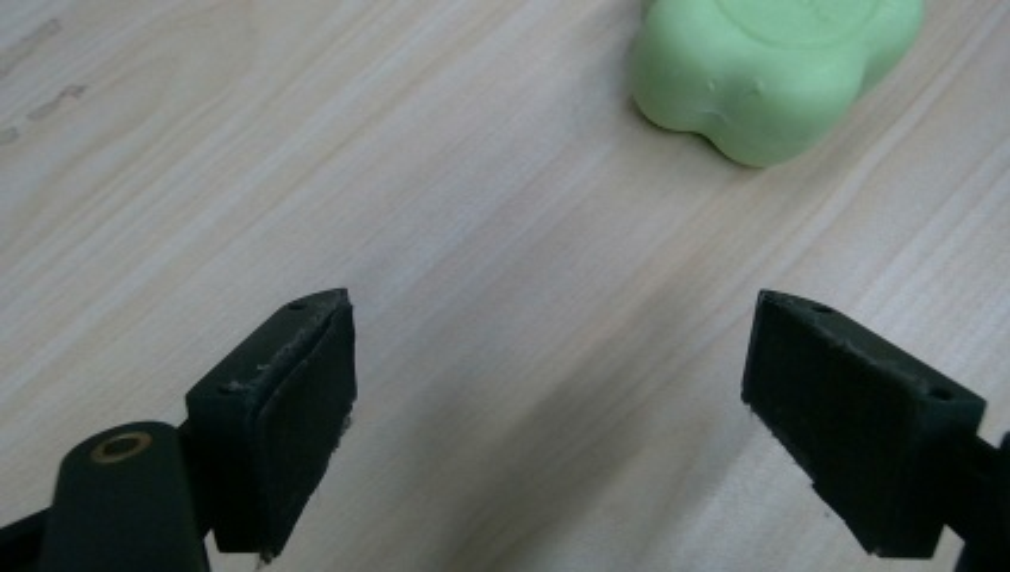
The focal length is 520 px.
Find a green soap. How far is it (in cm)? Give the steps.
Position in the image: (756, 67)
Endpoints: (632, 83), (875, 83)
Size in pixels = 875 − 632 = 243 px
Actual size ≈ 5.7 cm
Depth = focal length × actual size / size in pixels = 520 × 5.7 / 243 = 12.2 cm
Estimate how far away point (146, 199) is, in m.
0.15
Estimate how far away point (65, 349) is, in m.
0.14
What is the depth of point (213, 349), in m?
0.14
